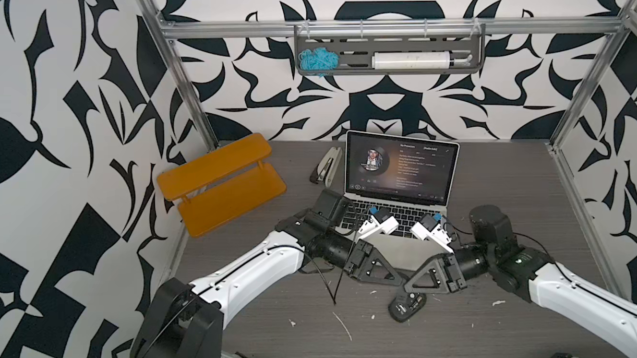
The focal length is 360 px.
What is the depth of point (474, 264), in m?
0.658
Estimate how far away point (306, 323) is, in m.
0.854
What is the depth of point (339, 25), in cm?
95.5
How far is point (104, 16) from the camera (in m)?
0.757
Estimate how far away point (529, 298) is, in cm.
59.5
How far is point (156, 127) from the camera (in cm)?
95.1
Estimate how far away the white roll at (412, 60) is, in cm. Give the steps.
Opposite edges: (371, 60), (453, 60)
Actual size ~ 20.4 cm
Apparent size = 453 - 371 = 82 px
Depth = focal length * actual size / apparent size = 360 * 20.4 / 82 = 89.6 cm
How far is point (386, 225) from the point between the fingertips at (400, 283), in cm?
11.0
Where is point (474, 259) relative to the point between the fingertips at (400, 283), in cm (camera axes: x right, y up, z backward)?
13.3, 4.6, 1.2
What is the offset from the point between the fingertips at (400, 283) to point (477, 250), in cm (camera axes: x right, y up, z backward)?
14.3, 6.2, 0.2
